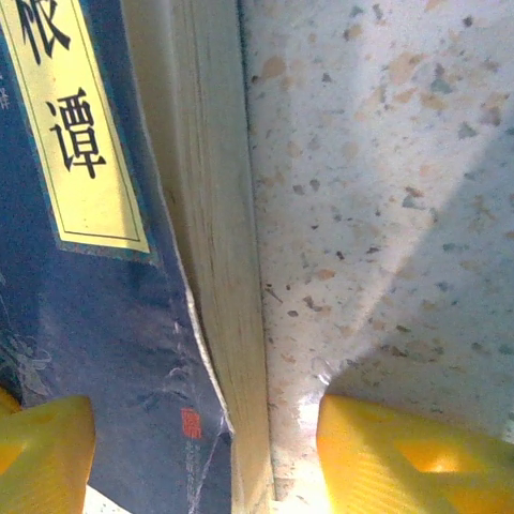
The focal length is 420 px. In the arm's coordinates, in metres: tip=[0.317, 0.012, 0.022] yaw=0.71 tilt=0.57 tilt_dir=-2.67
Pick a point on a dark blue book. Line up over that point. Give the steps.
Dark blue book: at (5, 99)
Spot straight below the gripper: (204, 416)
Gap right in the picture ≈ -0.048 m
Gap up in the picture ≈ 0.068 m
Picture right, in the arm's axes = (cos(yaw), sin(yaw)) = (cos(0.71), sin(0.71)) = (0.758, 0.652)
Picture up, in the arm's axes = (-sin(yaw), cos(yaw)) = (-0.652, 0.758)
Move = gap right × picture right + gap up × picture up = -0.048 × (0.758, 0.652) + 0.068 × (-0.652, 0.758) = (-0.081, 0.020) m
New position = tip + move = (0.317, 0.012) + (-0.081, 0.020) = (0.236, 0.032) m
Distance to move = √((-0.081)² + 0.020²) = 0.083 m
Lined up to begin with (within 0.02 m)? 0.083 ≥ 0.02, so no
